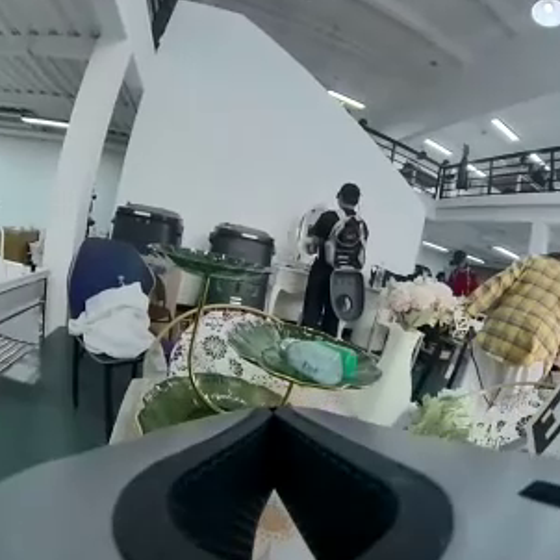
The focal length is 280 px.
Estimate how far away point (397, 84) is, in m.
5.04
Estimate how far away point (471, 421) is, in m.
0.40
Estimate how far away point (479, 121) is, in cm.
454.3
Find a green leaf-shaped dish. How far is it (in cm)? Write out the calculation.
Location: (258, 340)
Edges: (231, 332), (376, 380)
Span in pixels = sqrt((376 - 231)**2 + (380 - 332)**2) = 153 px
Real span ~ 19.1 cm
Depth = focal length * real span / span in pixels = 280 * 19.1 / 153 = 35.0 cm
